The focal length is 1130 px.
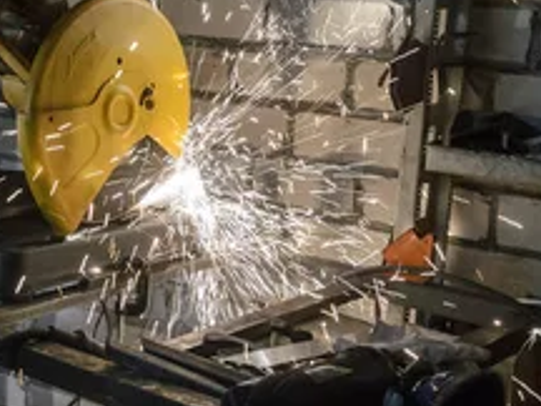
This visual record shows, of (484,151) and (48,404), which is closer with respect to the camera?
(484,151)

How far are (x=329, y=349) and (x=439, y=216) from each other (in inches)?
28.4

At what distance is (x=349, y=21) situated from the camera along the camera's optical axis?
2439mm

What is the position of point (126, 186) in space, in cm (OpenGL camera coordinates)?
(-28, 3, -220)

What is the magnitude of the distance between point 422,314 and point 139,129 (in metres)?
0.65

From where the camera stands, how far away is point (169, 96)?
7.05 ft

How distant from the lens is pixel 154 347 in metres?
1.65

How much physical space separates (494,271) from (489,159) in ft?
1.16

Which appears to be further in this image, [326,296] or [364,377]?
[326,296]

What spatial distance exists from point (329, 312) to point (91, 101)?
600mm

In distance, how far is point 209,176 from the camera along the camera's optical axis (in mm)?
2595

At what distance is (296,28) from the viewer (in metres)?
2.51

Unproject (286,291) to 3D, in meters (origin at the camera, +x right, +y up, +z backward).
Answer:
(0.03, -0.20, -2.57)

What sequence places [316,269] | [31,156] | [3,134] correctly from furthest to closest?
1. [3,134]
2. [316,269]
3. [31,156]

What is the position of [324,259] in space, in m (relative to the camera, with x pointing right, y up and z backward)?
(0.11, -0.12, -2.53)

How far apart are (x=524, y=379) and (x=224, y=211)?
76cm

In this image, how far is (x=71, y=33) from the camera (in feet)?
6.20

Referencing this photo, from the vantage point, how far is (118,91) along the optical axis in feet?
6.65

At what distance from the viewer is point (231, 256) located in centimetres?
244

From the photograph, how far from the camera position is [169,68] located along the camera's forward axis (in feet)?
6.99

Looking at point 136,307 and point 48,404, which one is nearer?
point 136,307

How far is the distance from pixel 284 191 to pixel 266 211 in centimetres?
6

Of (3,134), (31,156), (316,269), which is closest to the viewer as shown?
(31,156)
